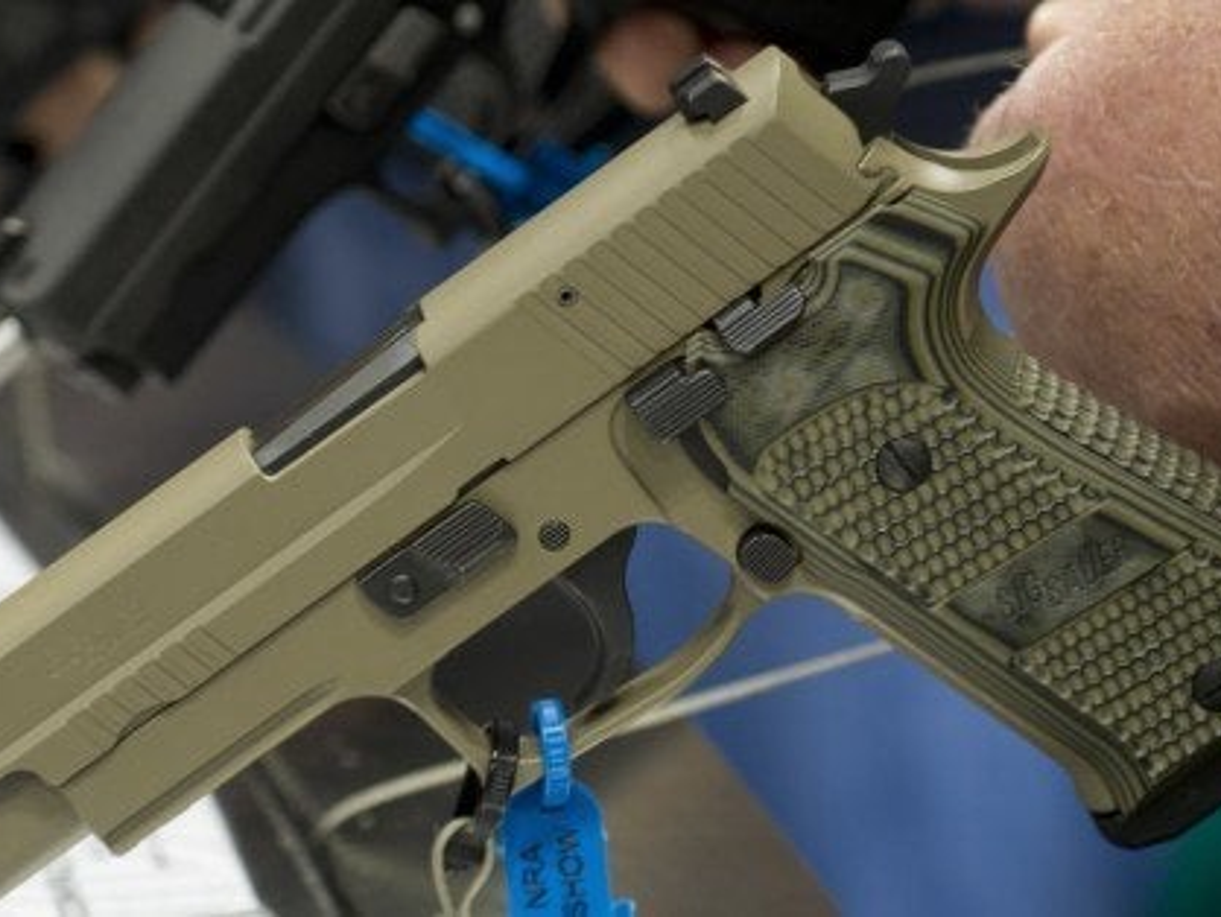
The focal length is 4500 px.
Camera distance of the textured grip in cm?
66.6 centimetres
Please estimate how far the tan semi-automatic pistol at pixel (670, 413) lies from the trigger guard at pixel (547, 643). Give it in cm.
4.9 centimetres
